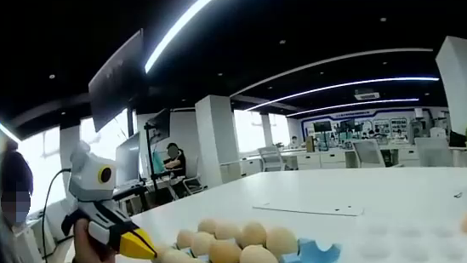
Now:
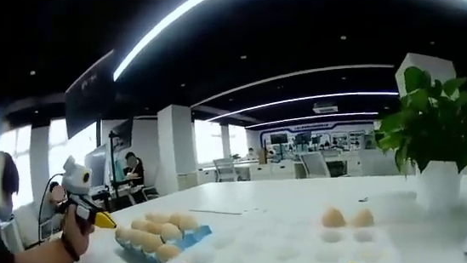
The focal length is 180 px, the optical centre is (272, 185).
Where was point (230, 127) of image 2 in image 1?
[270, 116]
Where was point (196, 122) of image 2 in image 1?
[236, 111]
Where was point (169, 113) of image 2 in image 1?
[208, 104]
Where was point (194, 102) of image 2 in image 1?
[233, 92]
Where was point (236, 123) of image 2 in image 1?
[276, 112]
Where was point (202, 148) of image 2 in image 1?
[244, 137]
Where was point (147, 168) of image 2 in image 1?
[189, 158]
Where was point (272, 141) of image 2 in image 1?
[315, 129]
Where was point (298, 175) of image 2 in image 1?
[348, 164]
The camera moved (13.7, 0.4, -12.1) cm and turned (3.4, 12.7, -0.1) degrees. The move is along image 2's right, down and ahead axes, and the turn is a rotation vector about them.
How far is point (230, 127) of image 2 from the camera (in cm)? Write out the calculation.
Match in image 1: (270, 116)
Lens distortion: small
With the camera's turn undone = (270, 116) rotated by (-3.4, -12.7, 0.1) degrees = (230, 126)
Disparity in y = 126 - 127 = -1 px, too small to triangulate
Depth ~ 560.2 cm
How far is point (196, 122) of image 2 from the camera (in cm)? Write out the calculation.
Match in image 1: (236, 111)
Lens distortion: too large to triangulate
Depth ~ 506.7 cm
